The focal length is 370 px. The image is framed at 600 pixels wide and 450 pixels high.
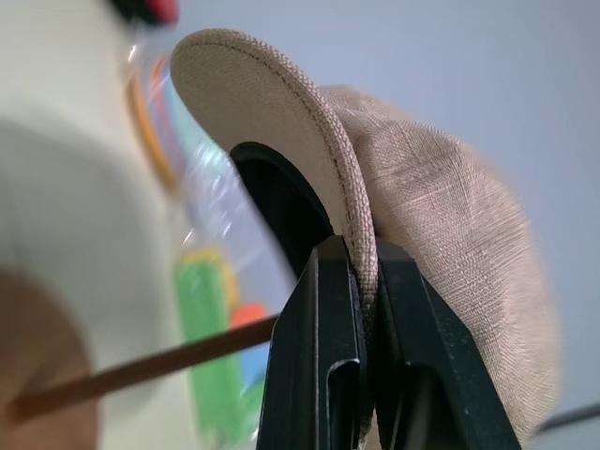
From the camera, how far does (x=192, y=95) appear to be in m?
0.143

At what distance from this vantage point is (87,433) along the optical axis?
21.2cm

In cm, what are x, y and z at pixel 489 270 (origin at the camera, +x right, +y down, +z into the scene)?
(5.3, 1.3, 10.0)

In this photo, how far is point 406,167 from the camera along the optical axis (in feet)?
0.360

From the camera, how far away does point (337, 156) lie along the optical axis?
0.262 ft

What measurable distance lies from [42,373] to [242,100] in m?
0.184

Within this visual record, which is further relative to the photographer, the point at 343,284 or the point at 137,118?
the point at 137,118

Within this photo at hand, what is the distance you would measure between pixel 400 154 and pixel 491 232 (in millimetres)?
35

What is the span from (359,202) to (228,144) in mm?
96

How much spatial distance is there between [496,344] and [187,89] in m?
0.134

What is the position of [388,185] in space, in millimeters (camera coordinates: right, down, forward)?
(26, -11, 105)

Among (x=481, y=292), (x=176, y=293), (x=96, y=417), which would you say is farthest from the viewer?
(x=176, y=293)

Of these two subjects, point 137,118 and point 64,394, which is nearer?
point 64,394

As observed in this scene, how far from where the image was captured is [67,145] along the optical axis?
30.1 centimetres

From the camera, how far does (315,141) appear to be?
0.297 ft

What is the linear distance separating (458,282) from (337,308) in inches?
1.89

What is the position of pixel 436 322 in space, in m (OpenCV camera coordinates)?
(0.024, 0.017, 0.063)

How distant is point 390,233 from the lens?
0.099 metres

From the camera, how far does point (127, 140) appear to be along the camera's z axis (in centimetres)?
41.9

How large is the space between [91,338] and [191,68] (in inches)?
8.29

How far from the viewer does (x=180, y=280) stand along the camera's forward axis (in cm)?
42.4

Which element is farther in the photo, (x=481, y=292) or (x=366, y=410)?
(x=481, y=292)

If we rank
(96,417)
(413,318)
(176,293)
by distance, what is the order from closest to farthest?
(413,318), (96,417), (176,293)
